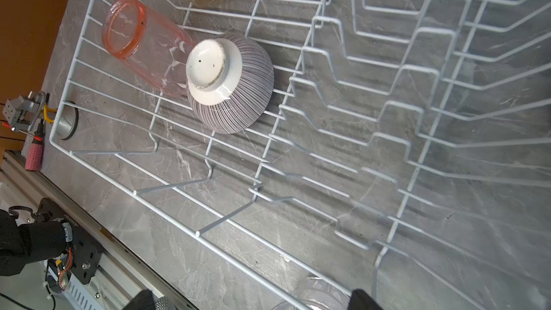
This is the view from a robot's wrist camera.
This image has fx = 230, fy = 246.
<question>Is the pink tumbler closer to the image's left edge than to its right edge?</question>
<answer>yes</answer>
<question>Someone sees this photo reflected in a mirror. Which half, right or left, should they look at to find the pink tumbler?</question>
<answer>right</answer>
